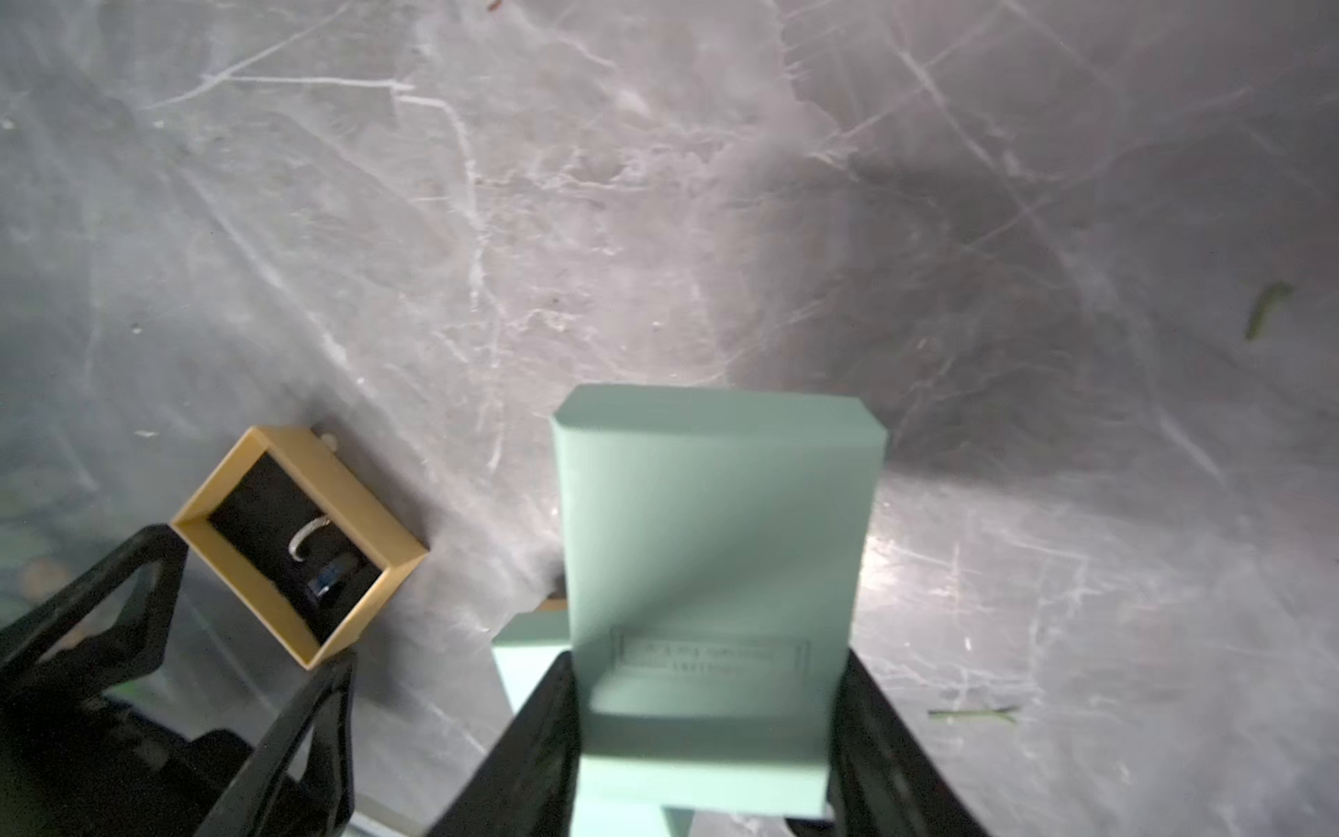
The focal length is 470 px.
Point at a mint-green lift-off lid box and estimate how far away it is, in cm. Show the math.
Pixel: (704, 501)
Edge pixels: (567, 590), (852, 608)
Apparent size = sqrt((852 - 567)^2 + (608 - 590)^2) = 286 px
True size ≈ 4.8 cm
Distance from the camera = focal length * true size / apparent size = 470 * 4.8 / 286 = 7.9 cm
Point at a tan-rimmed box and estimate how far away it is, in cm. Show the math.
Pixel: (295, 448)
Edge pixels: (222, 461), (373, 616)
Apparent size = sqrt((373 - 222)^2 + (616 - 461)^2) = 216 px
True size ≈ 8.8 cm
Distance from the camera = focal length * true size / apparent size = 470 * 8.8 / 216 = 19.1 cm
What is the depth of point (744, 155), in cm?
13.2
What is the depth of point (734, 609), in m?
0.078
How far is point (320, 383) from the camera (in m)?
0.198
